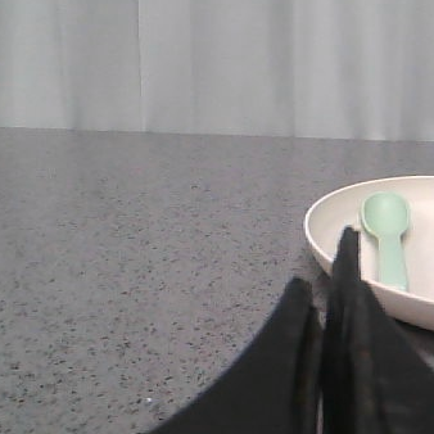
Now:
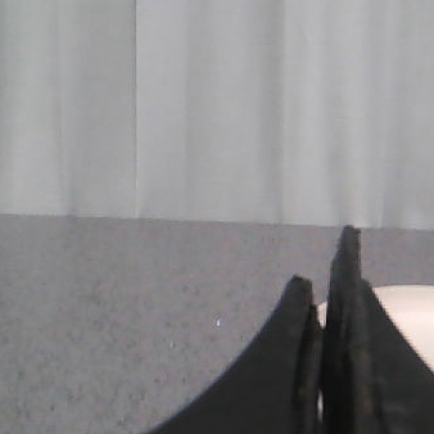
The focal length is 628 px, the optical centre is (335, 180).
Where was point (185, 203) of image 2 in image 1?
[193, 115]
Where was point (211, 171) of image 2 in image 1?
[219, 81]
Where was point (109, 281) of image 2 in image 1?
[115, 181]
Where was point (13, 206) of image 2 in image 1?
[15, 119]
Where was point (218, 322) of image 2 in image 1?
[230, 213]
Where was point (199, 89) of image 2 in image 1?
out of view
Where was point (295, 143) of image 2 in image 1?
[307, 49]
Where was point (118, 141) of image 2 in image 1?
[121, 49]
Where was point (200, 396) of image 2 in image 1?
on the gripper
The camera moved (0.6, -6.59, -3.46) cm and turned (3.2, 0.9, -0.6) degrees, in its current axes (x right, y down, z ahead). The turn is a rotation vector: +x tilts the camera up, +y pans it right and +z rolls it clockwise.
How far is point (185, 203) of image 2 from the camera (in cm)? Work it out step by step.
Same point in image 1: (193, 115)
Lens distortion: small
With the camera's turn undone = (193, 115) rotated by (-3.2, -0.9, 0.6) degrees = (184, 149)
Disparity in y = 149 - 203 = -54 px
Pixels from centre = 149 - 180 = -31 px
Depth = (focal length * move down - pixels from centre * move ahead) / disparity = (628 * (-6.59) - (-31) * (-3.46)) / (-54) = (-4138.52 - 107.26) / (-54) = -4245.78 / (-54) = 78.6 cm
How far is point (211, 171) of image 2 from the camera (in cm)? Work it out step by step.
Same point in image 1: (219, 81)
Lens distortion: small
With the camera's turn undone = (219, 81) rotated by (-3.2, -0.9, 0.6) degrees = (211, 115)
Disparity in y = 115 - 171 = -56 px
Pixels from centre = 115 - 180 = -65 px
Depth = (focal length * move down - pixels from centre * move ahead) / disparity = (628 * (-6.59) - (-65) * (-3.46)) / (-56) = (-4138.52 - 224.9) / (-56) = -4363.42 / (-56) = 77.9 cm
